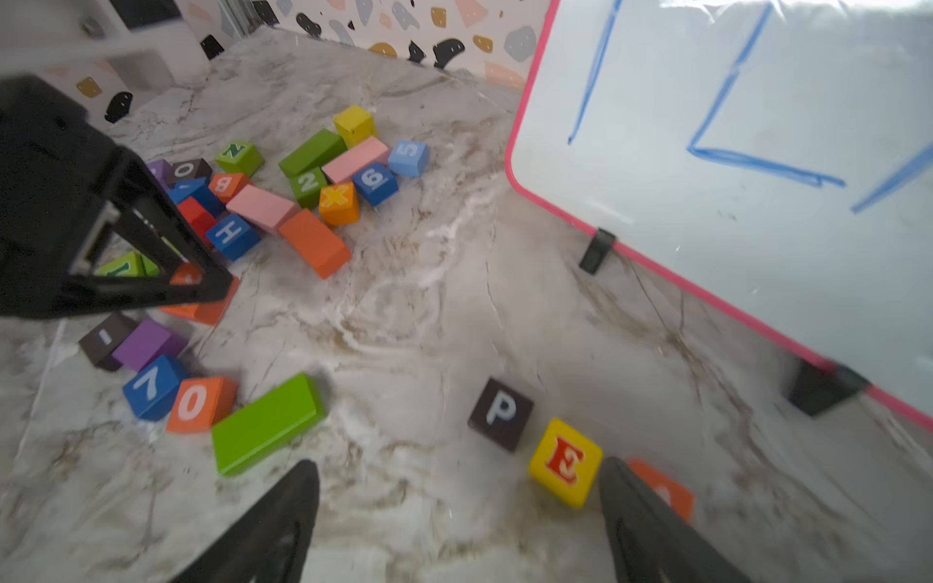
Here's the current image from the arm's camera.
If this photo were printed and then turned round through a half circle, which side would the block @ 264,426 be on, left or right?
Answer: Right.
Tap the block @ 264,426 on its side farthest from the yellow cube @ 568,456. Does it scoot left or right as the camera sees it?
Answer: Right.
If the image were cropped to keep only x < width / 2, would the blue cube @ 150,391 be cut out?
Answer: No.
